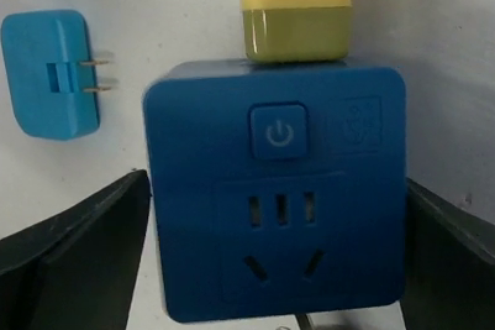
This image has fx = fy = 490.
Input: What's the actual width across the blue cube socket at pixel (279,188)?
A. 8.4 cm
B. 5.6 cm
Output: B
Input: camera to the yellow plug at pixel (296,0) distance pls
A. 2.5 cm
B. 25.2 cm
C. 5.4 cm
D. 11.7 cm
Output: D
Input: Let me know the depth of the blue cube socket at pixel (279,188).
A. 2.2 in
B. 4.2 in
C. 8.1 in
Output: B
